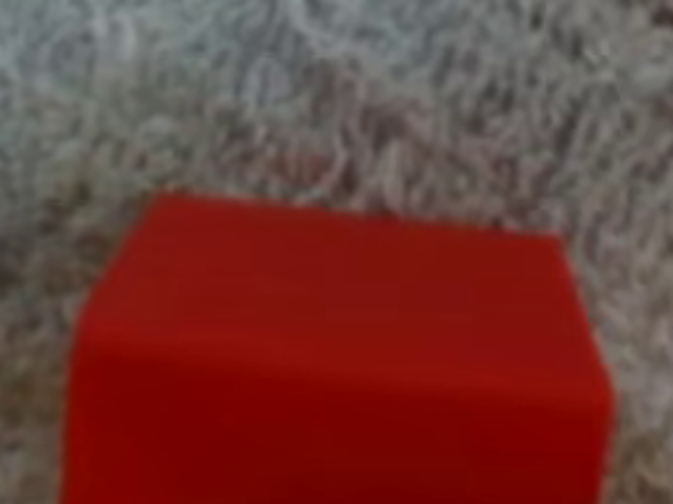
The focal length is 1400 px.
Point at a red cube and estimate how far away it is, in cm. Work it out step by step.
Position in the image: (339, 420)
Edges: (64, 453), (598, 487)
Size in the image = √((598 - 64)² + (487 - 453)²) = 535 px
Actual size ≈ 3.8 cm
Depth = focal length × actual size / size in the image = 1400 × 3.8 / 535 = 9.9 cm
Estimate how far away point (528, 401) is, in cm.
9.7
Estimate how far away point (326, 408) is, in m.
0.100
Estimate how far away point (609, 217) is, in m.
0.135
